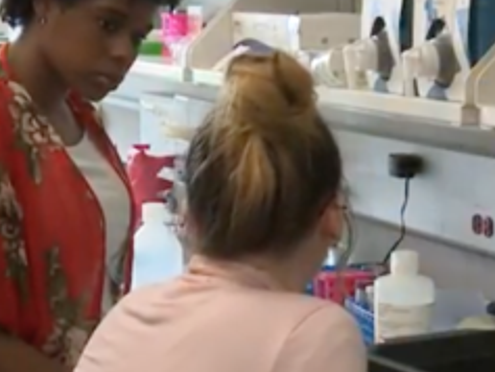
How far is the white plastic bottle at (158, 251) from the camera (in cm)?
291.8
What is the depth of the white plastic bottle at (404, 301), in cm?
212.1
